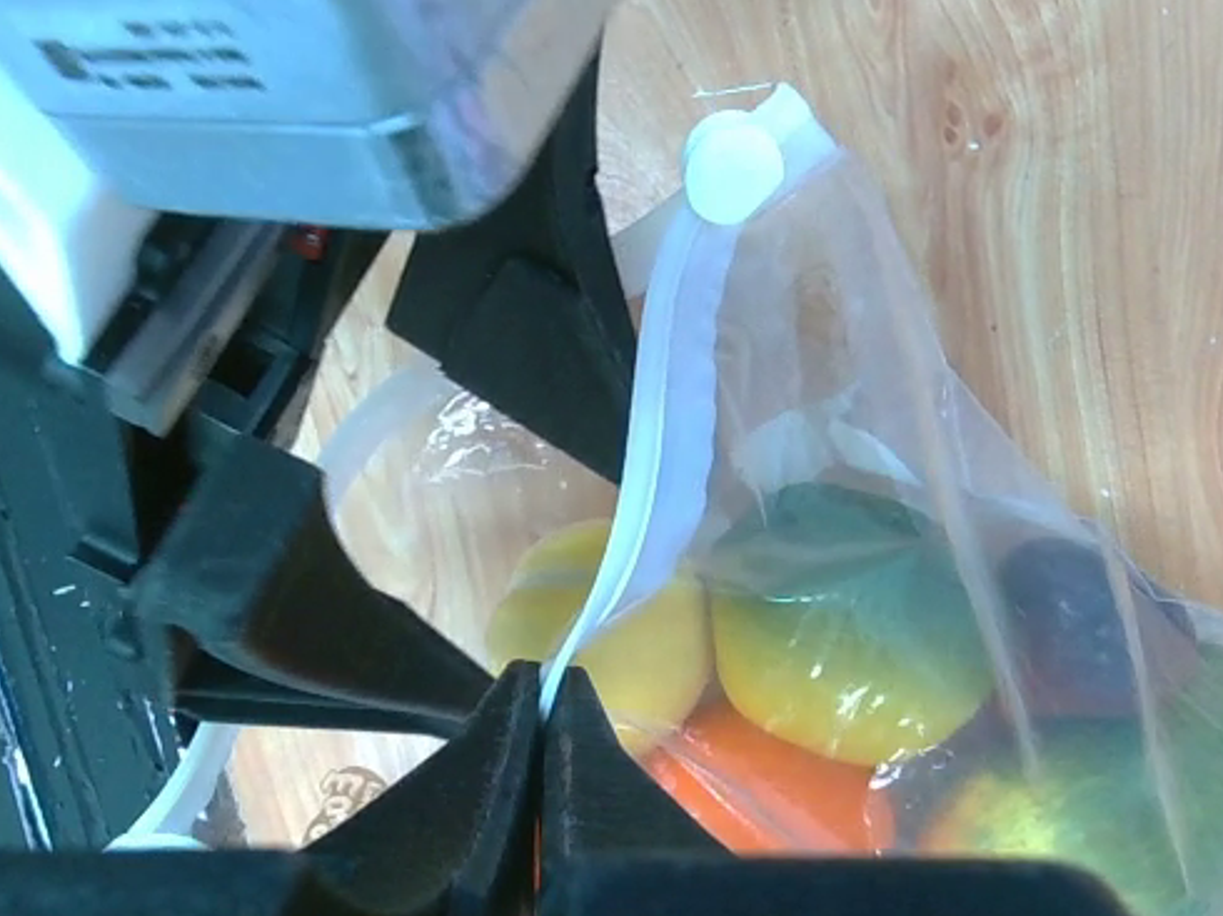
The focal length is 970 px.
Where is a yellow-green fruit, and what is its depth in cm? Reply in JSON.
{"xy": [849, 645], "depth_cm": 23.6}
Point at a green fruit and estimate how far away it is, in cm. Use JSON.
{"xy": [1086, 807], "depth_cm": 23.8}
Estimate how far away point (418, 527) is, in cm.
31.2
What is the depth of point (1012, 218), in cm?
27.0
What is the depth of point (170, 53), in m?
0.06
